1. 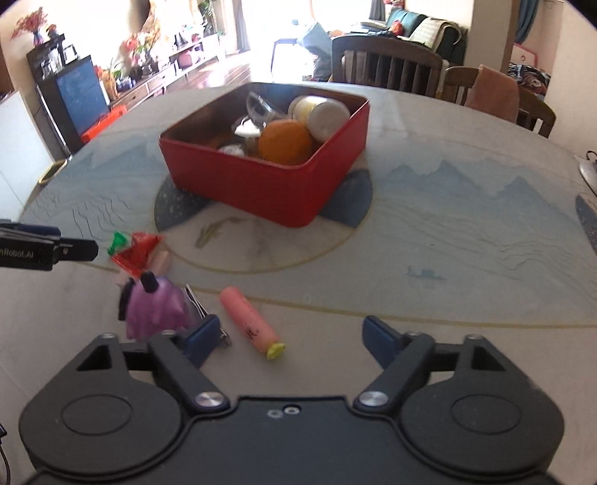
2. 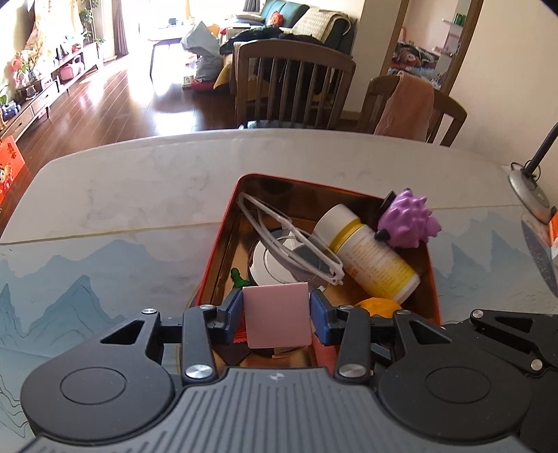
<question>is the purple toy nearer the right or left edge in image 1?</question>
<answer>left</answer>
